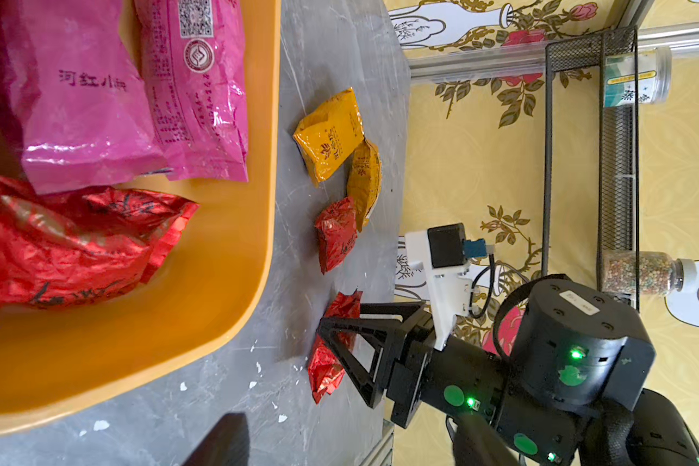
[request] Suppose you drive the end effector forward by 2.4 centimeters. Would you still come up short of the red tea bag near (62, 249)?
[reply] yes
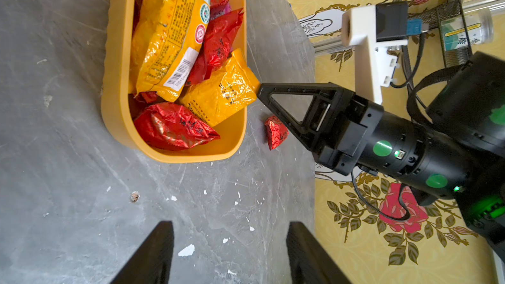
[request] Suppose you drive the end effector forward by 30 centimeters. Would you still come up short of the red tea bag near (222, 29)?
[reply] no
